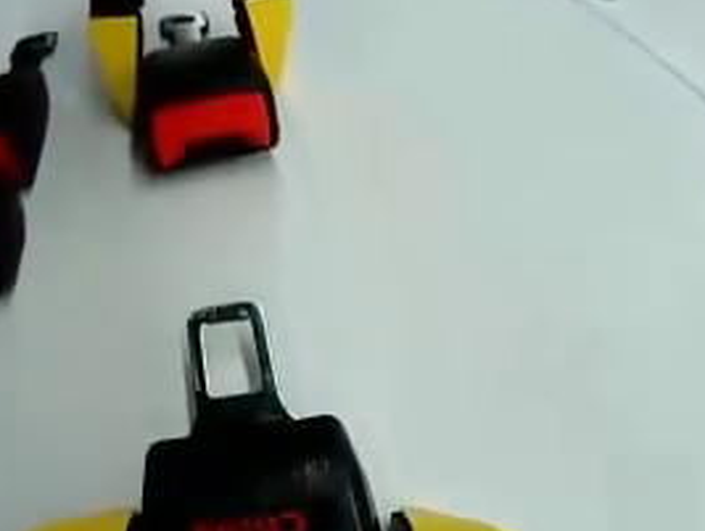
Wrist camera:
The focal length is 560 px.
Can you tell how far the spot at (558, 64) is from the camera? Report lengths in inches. 12.4
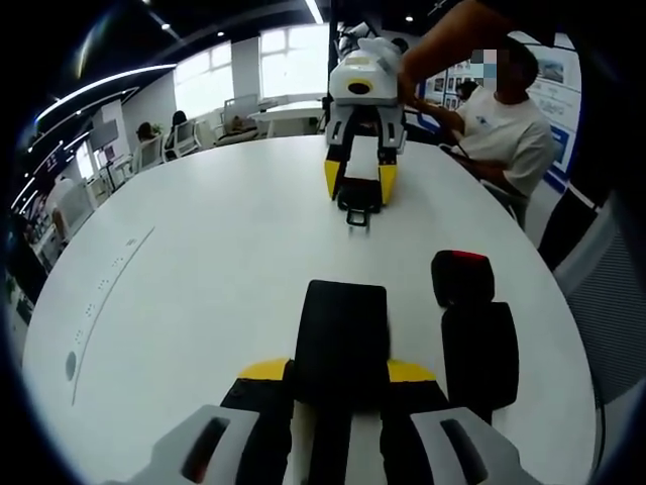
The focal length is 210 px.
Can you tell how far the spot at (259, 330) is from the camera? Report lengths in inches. 5.4
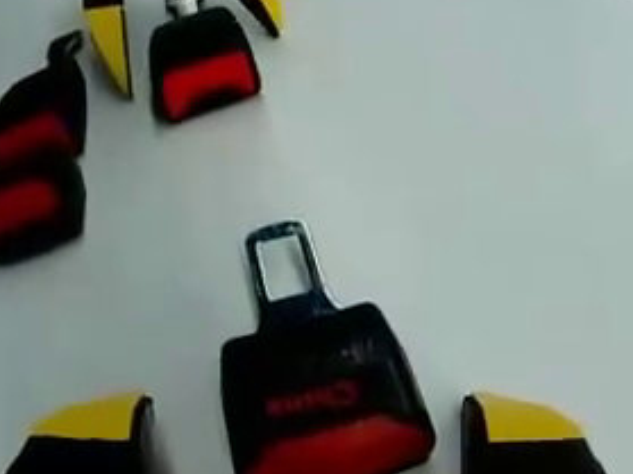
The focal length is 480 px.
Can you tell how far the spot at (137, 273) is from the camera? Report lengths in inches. 7.2
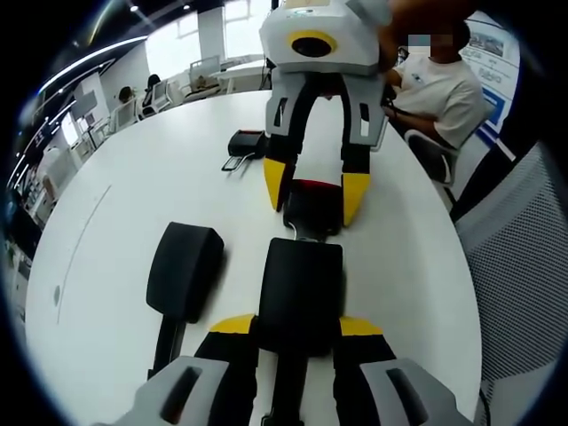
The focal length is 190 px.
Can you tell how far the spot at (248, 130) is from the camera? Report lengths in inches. 9.2
